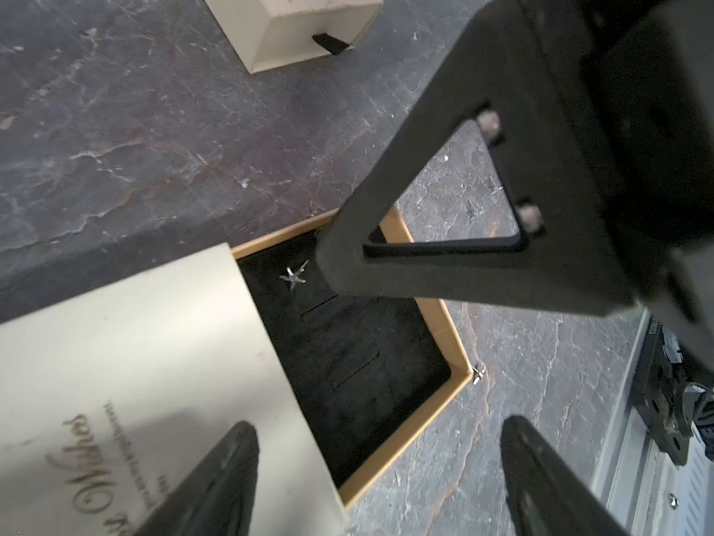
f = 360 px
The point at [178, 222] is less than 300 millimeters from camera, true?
yes

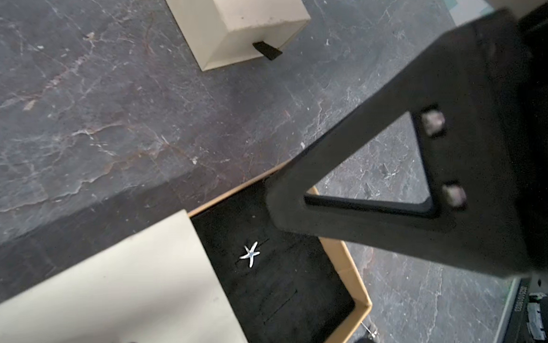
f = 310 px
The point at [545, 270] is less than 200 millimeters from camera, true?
yes

